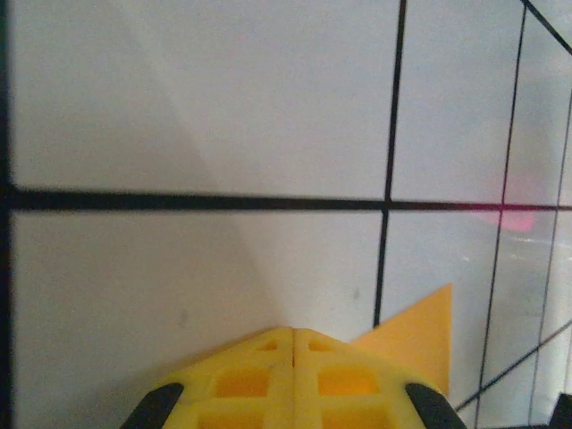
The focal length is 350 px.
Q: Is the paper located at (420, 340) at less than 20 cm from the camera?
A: Yes.
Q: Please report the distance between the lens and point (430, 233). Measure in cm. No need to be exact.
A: 14 cm.
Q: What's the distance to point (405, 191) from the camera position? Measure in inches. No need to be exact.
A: 5 in.
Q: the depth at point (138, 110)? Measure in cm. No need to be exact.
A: 6 cm.
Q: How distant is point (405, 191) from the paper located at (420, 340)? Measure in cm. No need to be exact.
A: 6 cm.
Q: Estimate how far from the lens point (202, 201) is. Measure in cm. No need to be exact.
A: 7 cm.
